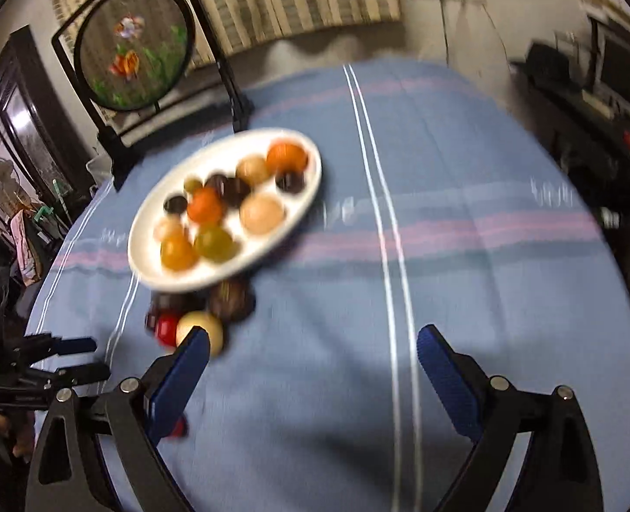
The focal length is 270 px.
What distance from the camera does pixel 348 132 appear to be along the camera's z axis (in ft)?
1.092

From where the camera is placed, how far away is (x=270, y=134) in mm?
343

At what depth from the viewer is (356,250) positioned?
226 mm

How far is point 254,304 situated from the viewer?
0.727ft

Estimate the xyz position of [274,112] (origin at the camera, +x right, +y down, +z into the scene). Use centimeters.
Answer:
(-7.6, -27.2, 45.0)

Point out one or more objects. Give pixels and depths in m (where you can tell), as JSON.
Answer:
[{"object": "black-framed round screen", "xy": [134, 44]}, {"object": "blue striped cloth", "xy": [449, 253], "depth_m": 0.195}]

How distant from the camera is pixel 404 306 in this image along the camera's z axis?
0.184 m

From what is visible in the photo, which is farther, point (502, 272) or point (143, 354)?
point (143, 354)

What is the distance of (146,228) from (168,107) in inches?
12.23

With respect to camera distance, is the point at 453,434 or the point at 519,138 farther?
the point at 519,138

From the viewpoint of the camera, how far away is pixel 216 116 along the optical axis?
465mm

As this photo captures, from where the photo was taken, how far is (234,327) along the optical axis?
0.214m

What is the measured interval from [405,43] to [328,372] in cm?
116.4

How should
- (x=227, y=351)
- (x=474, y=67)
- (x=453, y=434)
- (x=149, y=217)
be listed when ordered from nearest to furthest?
(x=453, y=434) → (x=227, y=351) → (x=149, y=217) → (x=474, y=67)

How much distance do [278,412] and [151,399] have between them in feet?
0.397

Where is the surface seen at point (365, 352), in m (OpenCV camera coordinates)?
(0.035, 0.067, 0.174)

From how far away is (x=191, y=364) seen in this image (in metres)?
0.089

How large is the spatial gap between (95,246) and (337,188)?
1.436ft
